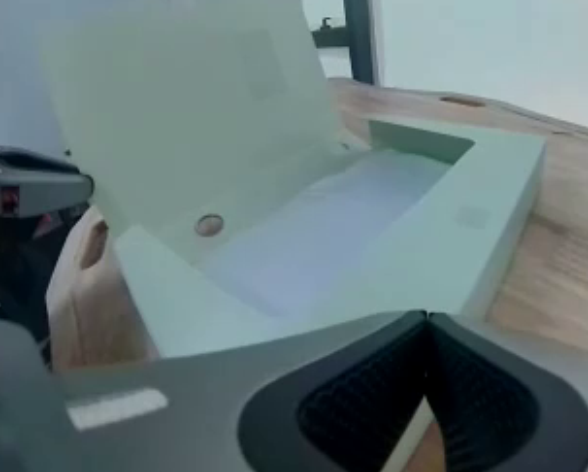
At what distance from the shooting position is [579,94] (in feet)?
1.476

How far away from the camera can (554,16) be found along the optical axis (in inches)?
15.89

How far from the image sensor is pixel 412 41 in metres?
0.962

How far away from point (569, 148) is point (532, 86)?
0.556 metres

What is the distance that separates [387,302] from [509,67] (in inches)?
36.80

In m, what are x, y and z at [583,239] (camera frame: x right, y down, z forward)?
(0.224, 0.017, 0.159)

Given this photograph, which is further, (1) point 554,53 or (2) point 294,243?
(1) point 554,53

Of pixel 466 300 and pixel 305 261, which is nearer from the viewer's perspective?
pixel 466 300

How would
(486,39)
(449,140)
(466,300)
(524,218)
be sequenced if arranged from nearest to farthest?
(466,300), (524,218), (449,140), (486,39)

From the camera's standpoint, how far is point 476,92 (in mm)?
788

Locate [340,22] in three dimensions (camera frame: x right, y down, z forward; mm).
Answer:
(161, -1139, 1337)

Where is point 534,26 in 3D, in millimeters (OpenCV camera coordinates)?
(614, -576, 471)

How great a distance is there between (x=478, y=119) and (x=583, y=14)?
49.3 centimetres

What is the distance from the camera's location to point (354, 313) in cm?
14.0

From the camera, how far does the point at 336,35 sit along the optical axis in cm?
137.7

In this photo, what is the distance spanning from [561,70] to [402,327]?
0.880 metres

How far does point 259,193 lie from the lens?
1.111 ft

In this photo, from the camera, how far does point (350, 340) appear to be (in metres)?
0.092

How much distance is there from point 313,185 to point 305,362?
0.264 m

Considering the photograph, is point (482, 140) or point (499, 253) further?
point (482, 140)

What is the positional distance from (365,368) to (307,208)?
0.224 metres

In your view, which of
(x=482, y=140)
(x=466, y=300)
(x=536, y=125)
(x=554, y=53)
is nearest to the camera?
(x=466, y=300)

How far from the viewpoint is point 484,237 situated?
5.33 inches
